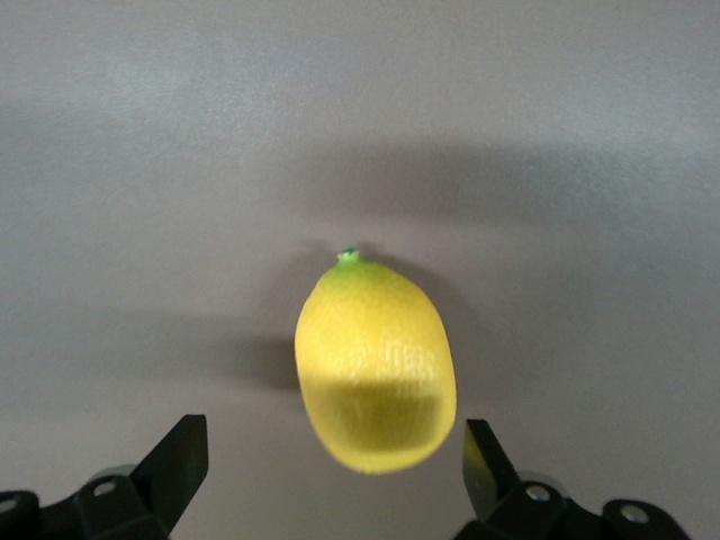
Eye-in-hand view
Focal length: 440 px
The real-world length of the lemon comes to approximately 9 centimeters.
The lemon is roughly 6 centimeters across.
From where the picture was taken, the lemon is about 15 centimeters away.
